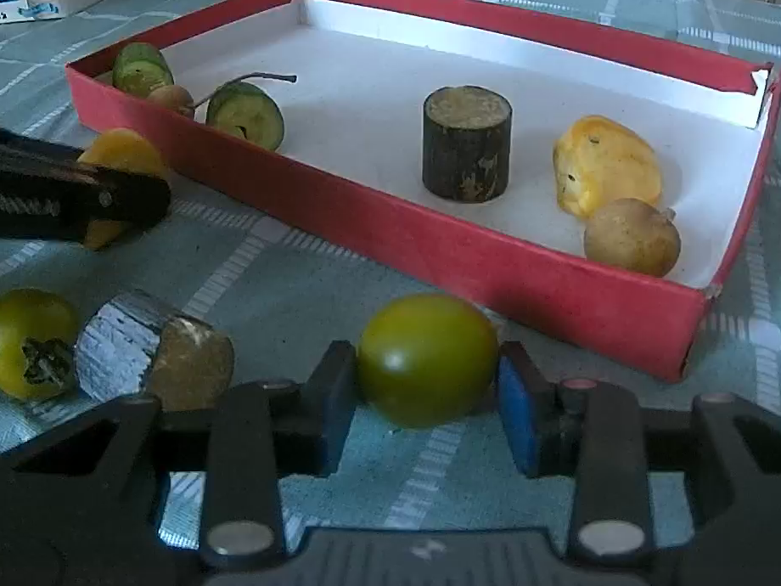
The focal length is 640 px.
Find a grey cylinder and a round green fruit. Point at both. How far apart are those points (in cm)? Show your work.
Grey cylinder: pixel (153, 357), depth ≈ 13.7 cm
Round green fruit: pixel (426, 373), depth ≈ 13.2 cm
Gap across the image ≈ 6.5 cm
Depth gap = 13.7 - 13.2 = 0.5 cm
Distance = √(gap across the image² + depth gap²) = √(6.5² + 0.5²) = 6.5 cm
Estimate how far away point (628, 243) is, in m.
0.189
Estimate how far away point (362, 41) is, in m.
0.394
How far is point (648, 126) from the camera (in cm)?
29.6
